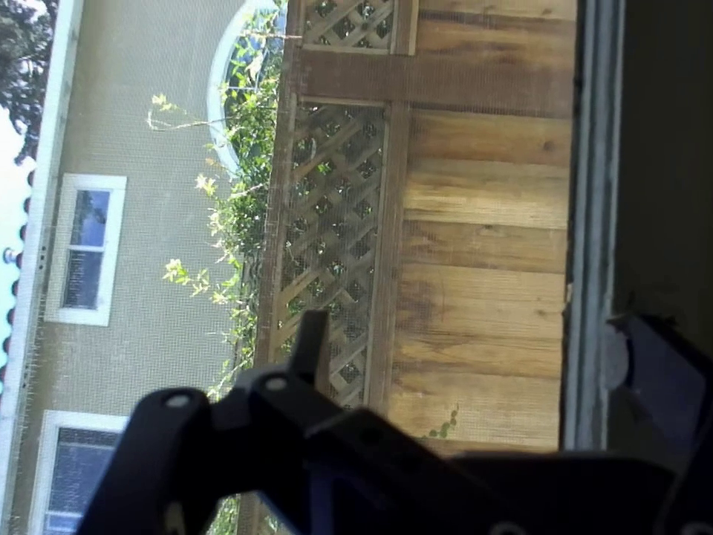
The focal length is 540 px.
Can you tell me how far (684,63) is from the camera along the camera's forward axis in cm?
17.1

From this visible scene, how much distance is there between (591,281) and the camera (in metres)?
0.177

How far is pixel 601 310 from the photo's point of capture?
0.560 feet

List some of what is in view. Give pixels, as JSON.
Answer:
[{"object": "house", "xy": [160, 208]}, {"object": "wood fence", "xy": [485, 282]}]

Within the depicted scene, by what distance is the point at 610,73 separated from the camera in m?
0.178

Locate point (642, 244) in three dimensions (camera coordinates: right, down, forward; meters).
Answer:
(0.089, -0.007, 0.167)

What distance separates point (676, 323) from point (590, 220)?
42mm

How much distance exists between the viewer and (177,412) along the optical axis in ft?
0.349

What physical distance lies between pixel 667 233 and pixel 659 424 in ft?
0.203

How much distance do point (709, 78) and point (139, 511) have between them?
195 mm

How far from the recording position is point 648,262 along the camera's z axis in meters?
0.166

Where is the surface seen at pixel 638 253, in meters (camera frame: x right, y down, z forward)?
(0.087, -0.004, 0.167)

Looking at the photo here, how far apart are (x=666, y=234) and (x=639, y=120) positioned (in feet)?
0.123

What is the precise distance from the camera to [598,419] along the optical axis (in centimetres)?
17.0

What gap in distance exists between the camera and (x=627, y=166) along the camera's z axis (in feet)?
0.558
